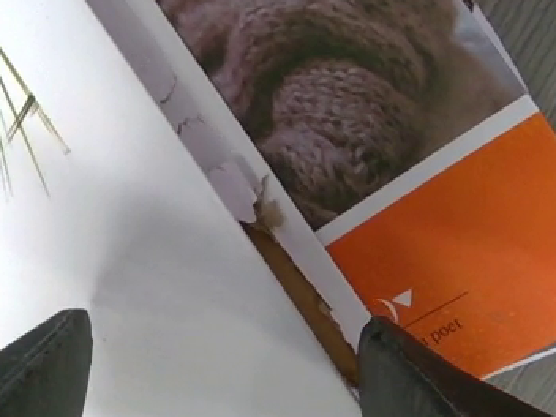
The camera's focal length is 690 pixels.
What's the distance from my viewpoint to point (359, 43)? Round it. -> 0.17 m.
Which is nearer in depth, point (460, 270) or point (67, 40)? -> Point (67, 40).
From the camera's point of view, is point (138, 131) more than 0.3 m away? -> Nope.
